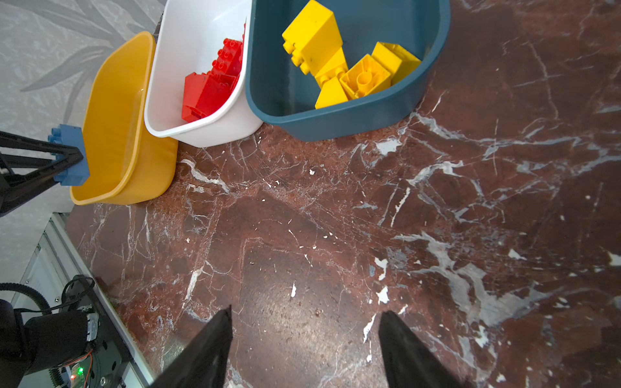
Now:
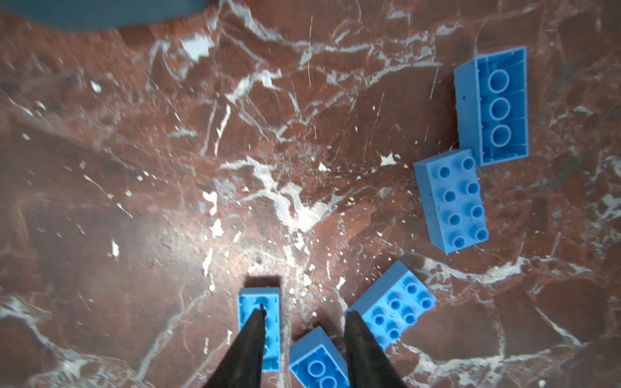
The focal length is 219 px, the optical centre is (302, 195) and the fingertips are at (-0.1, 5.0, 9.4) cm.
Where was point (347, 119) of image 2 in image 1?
[547, 206]
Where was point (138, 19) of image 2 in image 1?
[351, 132]
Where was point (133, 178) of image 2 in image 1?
[320, 236]
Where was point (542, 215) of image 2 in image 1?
out of view
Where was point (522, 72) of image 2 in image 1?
out of view
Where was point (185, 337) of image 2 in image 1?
out of view
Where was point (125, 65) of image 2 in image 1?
[333, 159]
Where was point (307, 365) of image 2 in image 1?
out of view
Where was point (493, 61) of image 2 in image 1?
out of view
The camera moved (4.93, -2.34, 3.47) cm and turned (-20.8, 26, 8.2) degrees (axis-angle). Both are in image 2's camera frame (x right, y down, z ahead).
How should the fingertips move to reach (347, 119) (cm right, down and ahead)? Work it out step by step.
Match in image 1: (547, 206)
Lens distortion: small
With the camera's turn undone = (547, 206) rotated by (20.8, -26, -8.2) degrees = (394, 110)
Disparity in x = 394 − 347 = 47 px
Pixels from centre = 394 − 302 = 92 px
Depth = (focal length × move right − pixels from centre × move ahead) / disparity = (219 × 4.93 − 92 × 3.47) / 47 = (1079.67 − 319.24) / 47 = 760.43 / 47 = 16.2 cm
Right of the camera ≈ 3.3 cm
Down from the camera ≈ -5.3 cm
From the fingertips = (right, down, depth) − fingertips = (3.3, -5.3, 16.2) − (-0.1, 5.0, 9.4) = (3.4, -10.3, 6.8) cm
Between the fingers? no
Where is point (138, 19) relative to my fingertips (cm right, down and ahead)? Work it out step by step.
Match in image 1: (351, 132)
Lens distortion: small
With the camera's turn undone = (351, 132) rotated by (20.8, -26, -8.2) degrees = (230, 28)
Disparity in x = 230 − 138 = 92 px
Pixels from centre = 230 − 302 = -72 px
Depth = (focal length × move right − pixels from centre × move ahead) / disparity = (219 × 4.93 − (-72) × 3.47) / 92 = (1079.67 − (-249.84)) / 92 = 1329.51 / 92 = 14.5 cm
Right of the camera ≈ -10.9 cm
Down from the camera ≈ -10.9 cm
From the fingertips = (right, down, depth) − fingertips = (-10.9, -10.9, 14.5) − (-0.1, 5.0, 9.4) = (-10.8, -15.9, 5.1) cm
Between the fingers? no
